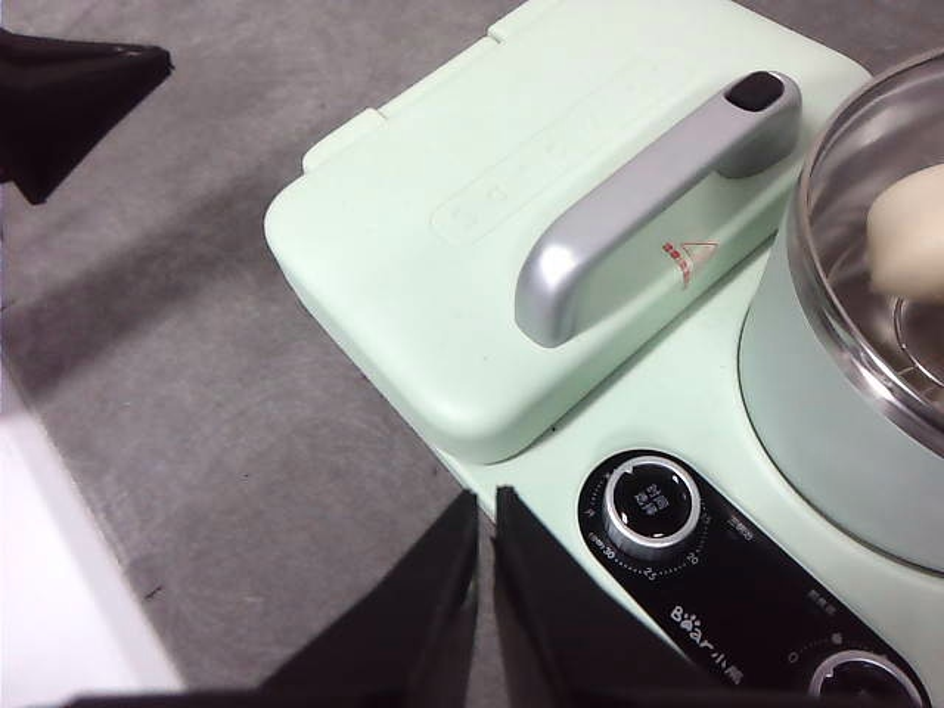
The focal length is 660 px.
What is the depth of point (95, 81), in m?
0.267
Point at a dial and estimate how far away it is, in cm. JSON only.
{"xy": [651, 497], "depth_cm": 23.2}
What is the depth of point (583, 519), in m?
0.250
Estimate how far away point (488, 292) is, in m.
0.265
